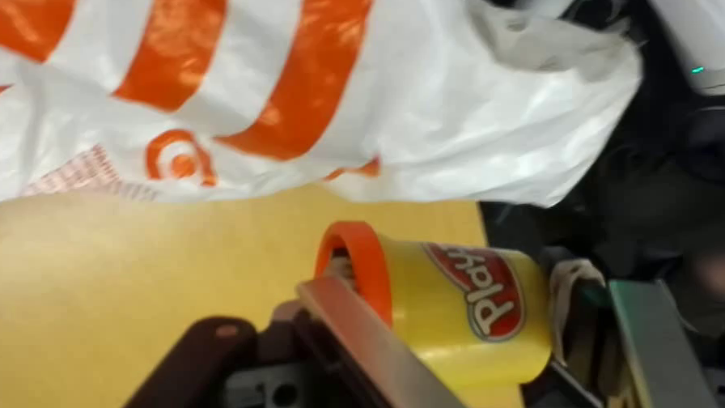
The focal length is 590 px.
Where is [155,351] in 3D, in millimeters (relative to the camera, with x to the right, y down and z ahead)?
(-159, 114, 452)

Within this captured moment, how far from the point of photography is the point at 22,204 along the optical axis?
0.37 m

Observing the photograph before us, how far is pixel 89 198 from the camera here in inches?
15.05

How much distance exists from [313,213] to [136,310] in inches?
5.87

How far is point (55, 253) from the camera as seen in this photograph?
38.8 centimetres

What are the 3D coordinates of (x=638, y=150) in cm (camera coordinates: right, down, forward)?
(46.8, -9.2, 102.9)

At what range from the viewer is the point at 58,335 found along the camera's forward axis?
1.358ft

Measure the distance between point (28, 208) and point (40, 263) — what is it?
40 millimetres

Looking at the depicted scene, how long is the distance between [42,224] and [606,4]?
0.50 meters

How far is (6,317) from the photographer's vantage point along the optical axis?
0.39 metres

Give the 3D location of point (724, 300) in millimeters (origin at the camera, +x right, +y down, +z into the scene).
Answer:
(636, 170, 1071)

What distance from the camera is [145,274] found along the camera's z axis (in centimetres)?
42.2

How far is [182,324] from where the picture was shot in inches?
17.77

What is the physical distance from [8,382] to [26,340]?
3.7 cm

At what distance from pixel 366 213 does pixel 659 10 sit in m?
0.26

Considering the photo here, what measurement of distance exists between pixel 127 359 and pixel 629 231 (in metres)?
0.90

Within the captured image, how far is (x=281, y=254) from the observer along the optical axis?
0.46 metres

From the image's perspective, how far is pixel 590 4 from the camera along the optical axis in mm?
547
